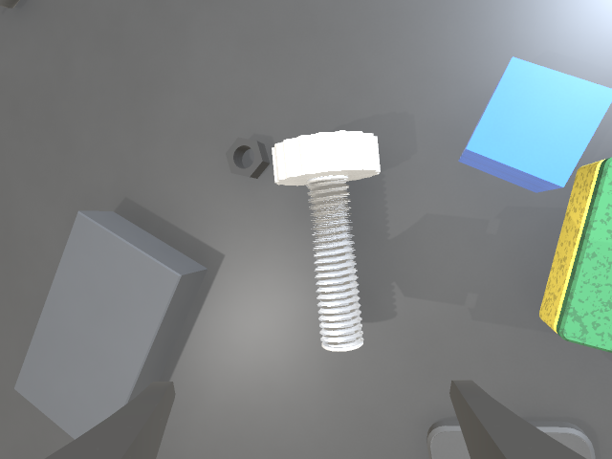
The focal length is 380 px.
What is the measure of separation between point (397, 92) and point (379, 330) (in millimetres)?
119

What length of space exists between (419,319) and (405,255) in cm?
3.2

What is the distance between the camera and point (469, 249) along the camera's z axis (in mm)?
181

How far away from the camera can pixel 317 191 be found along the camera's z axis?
17.1 cm

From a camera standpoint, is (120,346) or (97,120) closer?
(120,346)

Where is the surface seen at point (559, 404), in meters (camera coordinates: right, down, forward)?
(0.114, 0.079, 0.172)

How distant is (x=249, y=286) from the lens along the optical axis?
0.709 feet

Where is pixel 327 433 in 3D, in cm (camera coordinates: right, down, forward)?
(1.2, 10.9, 20.5)

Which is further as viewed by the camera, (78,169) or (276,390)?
(78,169)

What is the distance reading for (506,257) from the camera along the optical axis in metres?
0.18

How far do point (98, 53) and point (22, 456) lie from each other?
11.19 inches

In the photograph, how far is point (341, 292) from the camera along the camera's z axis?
0.17 meters

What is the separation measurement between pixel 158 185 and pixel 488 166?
180mm

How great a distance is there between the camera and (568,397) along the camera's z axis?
17.1 centimetres

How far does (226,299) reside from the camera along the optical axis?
221mm

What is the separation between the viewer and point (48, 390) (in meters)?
0.23

